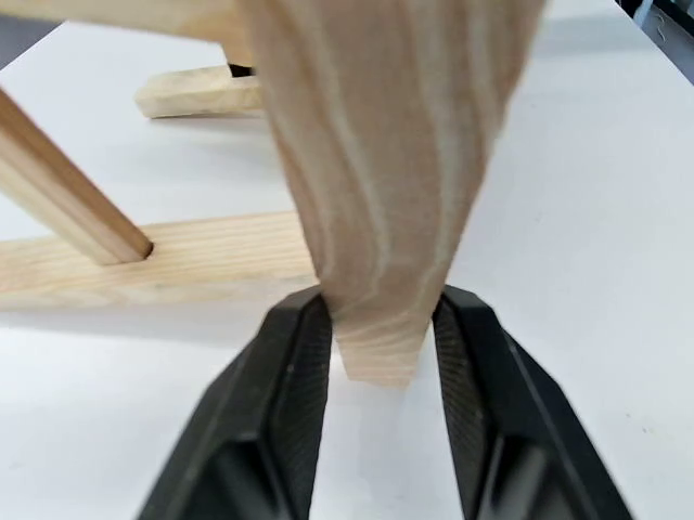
How far is pixel (313, 199) from where the picture was taken?
6.2 centimetres

From this vantage point, how far off is pixel (359, 314)?
8.6 centimetres

distance from camera to pixel (315, 261)?
7.3 centimetres

Compute the depth of pixel (466, 501) in camera coordinates.
6.6 centimetres

Find the depth of pixel (313, 255).
7.1 centimetres

Which one is more in the foreground, pixel (668, 464) or pixel (352, 273)?
pixel (352, 273)

What's the as-the-crow-flies distance from pixel (359, 314) to pixel (466, 501)?
4.6 centimetres

distance pixel (315, 261) and pixel (668, 464)
14.4 centimetres

